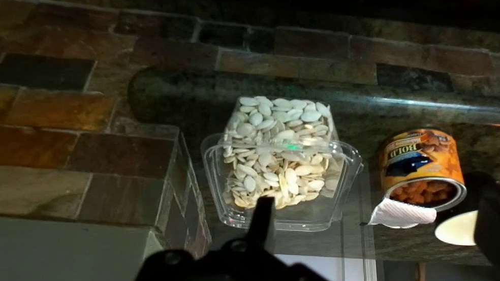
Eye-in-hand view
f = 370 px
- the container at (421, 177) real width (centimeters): 7.9
